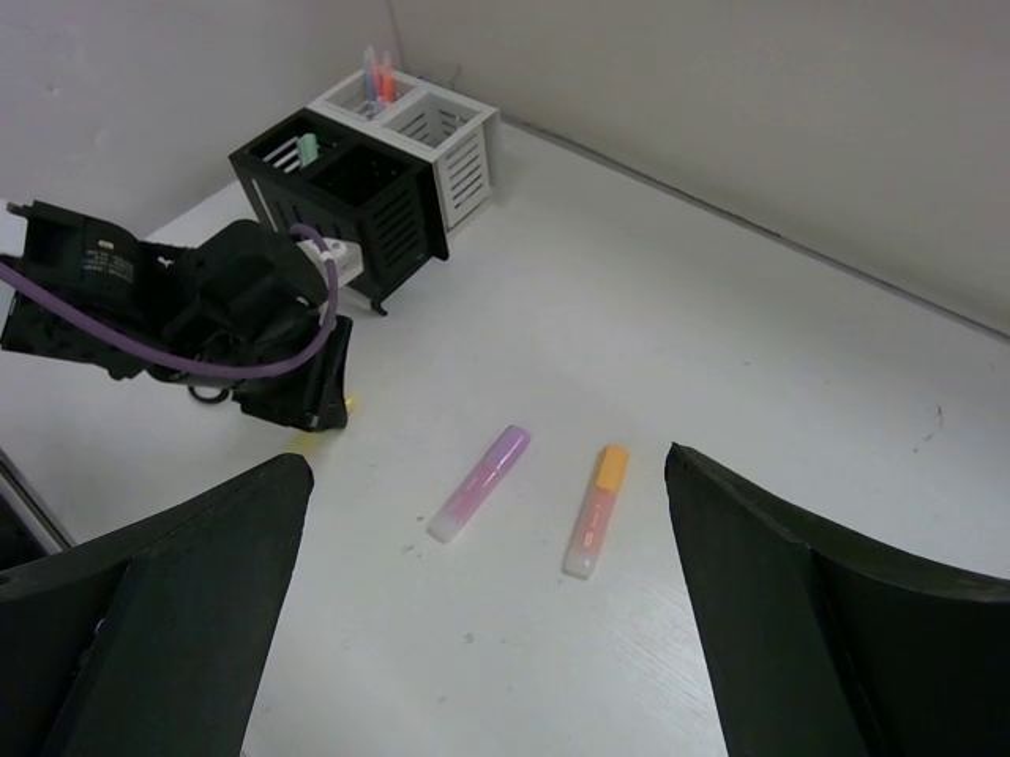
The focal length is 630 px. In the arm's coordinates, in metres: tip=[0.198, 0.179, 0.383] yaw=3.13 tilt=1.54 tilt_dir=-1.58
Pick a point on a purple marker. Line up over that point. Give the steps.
Purple marker: pixel (507, 450)
Going straight down, the gripper lands at: (531, 728)
Error right in the image ≈ -0.015 m
Error up in the image ≈ 0.220 m
Image right, in the arm's axes = (cos(yaw), sin(yaw)) = (cos(3.13), sin(3.13)) = (-1.000, 0.012)
Image up, in the arm's axes = (-sin(yaw), cos(yaw)) = (-0.012, -1.000)
Move = error right * image right + error up * image up = -0.015 * (-1.000, 0.012) + 0.220 * (-0.012, -1.000) = (0.012, -0.220) m
Target = tip + move = (0.198, 0.179) + (0.012, -0.220) = (0.210, -0.041) m
Length of the move = sqrt(0.012^2 + (-0.220)^2) = 0.220 m
Lined up to begin with (within 0.02 m)? 0.220 >= 0.02, so no
